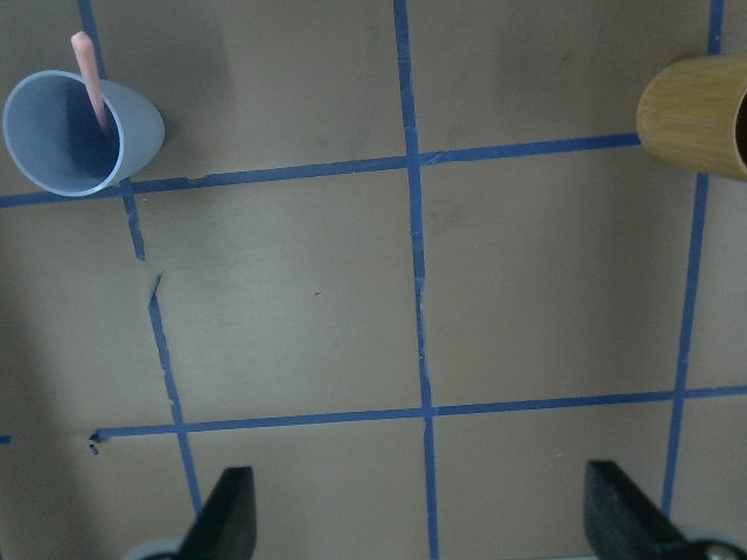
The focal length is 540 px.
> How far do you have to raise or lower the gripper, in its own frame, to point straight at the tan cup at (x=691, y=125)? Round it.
up 14 centimetres
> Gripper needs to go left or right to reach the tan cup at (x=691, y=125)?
right
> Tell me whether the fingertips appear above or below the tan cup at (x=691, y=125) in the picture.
below
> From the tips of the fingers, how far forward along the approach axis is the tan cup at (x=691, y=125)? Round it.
around 21 centimetres
